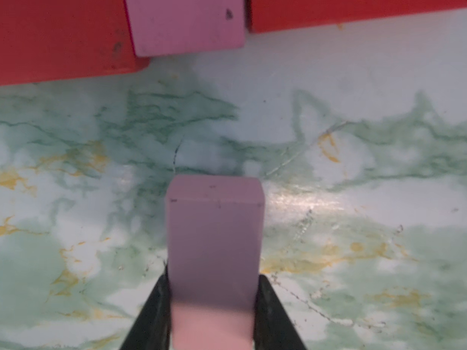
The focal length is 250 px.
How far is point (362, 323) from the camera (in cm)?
12.0
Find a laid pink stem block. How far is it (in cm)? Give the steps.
Pixel: (215, 206)
Edges: (168, 262), (258, 266)
Span in pixels = sqrt((258 - 168)**2 + (266 - 262)**2) = 90 px
Actual span ~ 2.9 cm
Distance = focal length * actual span / span in pixels = 250 * 2.9 / 90 = 8.1 cm
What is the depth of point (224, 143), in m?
0.091
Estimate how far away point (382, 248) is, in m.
0.104
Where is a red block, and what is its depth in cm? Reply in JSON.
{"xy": [8, 14], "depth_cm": 6.5}
